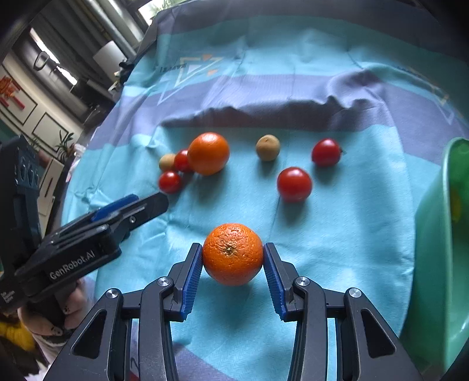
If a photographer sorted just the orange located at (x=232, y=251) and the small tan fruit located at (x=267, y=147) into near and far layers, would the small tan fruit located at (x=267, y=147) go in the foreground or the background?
The background.
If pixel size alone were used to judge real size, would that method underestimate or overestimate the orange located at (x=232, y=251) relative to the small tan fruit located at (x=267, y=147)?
Overestimate.
